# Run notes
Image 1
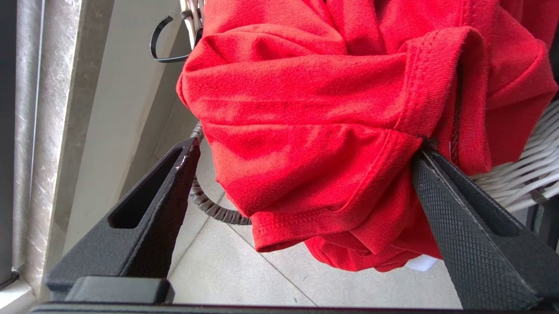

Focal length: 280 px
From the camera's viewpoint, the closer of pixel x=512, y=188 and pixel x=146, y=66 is pixel x=512, y=188.
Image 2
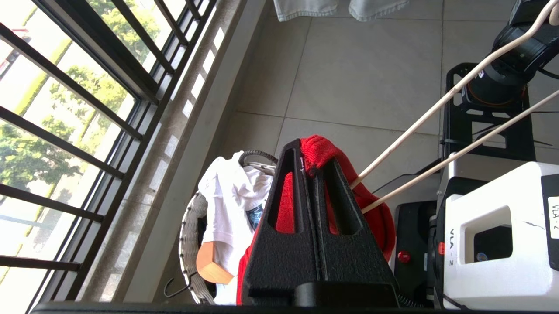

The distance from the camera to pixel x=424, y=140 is 42 inches.
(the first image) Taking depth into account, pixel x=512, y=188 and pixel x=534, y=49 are 5 inches apart.
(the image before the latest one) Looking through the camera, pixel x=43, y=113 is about 21 inches away.
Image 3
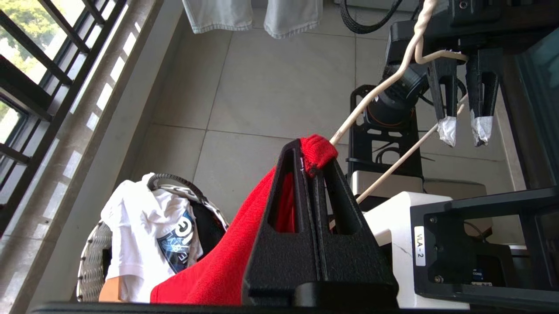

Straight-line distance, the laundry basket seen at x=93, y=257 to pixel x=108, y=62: 26 inches.
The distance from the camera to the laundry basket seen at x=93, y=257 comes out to 26 inches.
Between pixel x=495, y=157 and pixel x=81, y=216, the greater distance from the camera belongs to pixel x=495, y=157.
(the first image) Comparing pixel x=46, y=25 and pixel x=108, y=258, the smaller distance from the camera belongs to pixel x=108, y=258.
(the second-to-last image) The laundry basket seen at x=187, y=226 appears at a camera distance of 29 inches.
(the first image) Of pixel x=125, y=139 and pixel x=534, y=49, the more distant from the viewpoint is pixel x=125, y=139.
